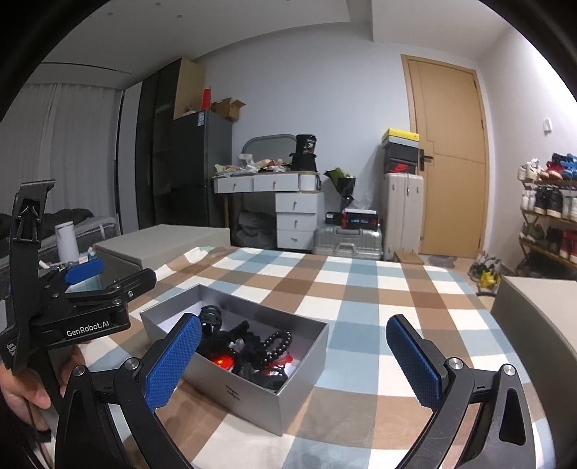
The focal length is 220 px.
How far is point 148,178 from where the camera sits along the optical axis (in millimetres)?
2128

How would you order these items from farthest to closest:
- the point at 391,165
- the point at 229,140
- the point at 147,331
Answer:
the point at 229,140 → the point at 391,165 → the point at 147,331

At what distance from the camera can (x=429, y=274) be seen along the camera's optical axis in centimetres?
45.0

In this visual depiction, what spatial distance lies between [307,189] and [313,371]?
1.636 metres

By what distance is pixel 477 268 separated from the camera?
1329 mm

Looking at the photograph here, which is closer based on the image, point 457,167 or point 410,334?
point 410,334

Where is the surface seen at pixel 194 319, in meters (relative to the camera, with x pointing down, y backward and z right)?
(0.034, -0.098, -0.049)

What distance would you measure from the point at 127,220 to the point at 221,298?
3112mm

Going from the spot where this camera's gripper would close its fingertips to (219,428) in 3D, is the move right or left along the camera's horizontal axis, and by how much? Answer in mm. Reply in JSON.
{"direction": "left", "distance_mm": 66}

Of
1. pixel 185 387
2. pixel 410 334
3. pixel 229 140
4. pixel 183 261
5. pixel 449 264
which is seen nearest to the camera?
pixel 410 334

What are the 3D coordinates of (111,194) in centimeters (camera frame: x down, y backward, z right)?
(-79.4, -229.1, -260.2)

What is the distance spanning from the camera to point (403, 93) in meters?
1.556

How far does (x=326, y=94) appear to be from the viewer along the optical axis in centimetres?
177.9

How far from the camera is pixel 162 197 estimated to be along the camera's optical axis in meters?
2.127

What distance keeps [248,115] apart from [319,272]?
2249 mm

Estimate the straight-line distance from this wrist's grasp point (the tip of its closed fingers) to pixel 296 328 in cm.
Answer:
9.4

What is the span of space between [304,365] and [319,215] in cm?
169.5

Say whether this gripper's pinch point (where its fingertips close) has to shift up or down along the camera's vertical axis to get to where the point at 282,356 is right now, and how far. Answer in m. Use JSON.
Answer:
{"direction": "down", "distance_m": 0.075}

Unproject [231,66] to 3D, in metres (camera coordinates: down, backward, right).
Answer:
(-2.220, -1.906, -0.762)

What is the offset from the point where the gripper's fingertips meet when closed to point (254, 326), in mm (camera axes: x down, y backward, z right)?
(50, -113, -48)

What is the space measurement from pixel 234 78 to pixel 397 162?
2.054 metres

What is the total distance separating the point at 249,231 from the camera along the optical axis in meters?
2.038

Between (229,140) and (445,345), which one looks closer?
(445,345)

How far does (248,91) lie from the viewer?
1.967 metres

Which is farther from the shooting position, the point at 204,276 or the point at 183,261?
the point at 183,261

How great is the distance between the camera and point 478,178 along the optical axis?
1.562 metres

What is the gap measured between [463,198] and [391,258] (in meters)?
1.099
